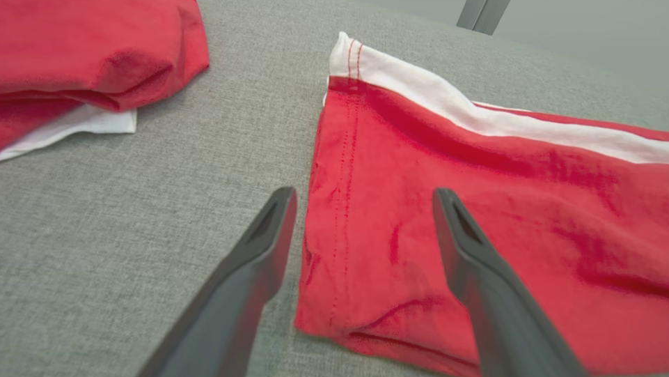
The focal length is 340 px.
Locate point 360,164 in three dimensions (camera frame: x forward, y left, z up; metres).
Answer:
(0.165, -0.013, 0.012)

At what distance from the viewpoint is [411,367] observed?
0.123 meters

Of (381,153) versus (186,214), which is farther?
(381,153)

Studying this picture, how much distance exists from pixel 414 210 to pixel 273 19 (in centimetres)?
19.2

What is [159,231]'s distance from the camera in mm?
139

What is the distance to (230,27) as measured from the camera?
240 millimetres

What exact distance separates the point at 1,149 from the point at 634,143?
0.323 m

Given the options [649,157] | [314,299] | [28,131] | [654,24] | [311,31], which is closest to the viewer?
[314,299]

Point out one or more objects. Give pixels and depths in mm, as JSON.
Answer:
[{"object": "garment", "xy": [535, 219], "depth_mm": 154}, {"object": "hem", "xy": [333, 219], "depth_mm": 145}]

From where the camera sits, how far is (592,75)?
1.020ft

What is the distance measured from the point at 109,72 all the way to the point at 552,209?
206 millimetres

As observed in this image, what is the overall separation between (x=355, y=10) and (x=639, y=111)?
0.265 metres

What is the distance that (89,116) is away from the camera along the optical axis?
0.521ft

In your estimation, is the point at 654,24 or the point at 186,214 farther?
the point at 654,24

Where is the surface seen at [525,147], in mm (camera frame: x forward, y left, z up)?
(175, -103, 22)

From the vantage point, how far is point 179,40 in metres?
0.177

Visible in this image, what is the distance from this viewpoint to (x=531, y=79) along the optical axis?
0.892 feet

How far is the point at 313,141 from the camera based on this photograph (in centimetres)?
18.0
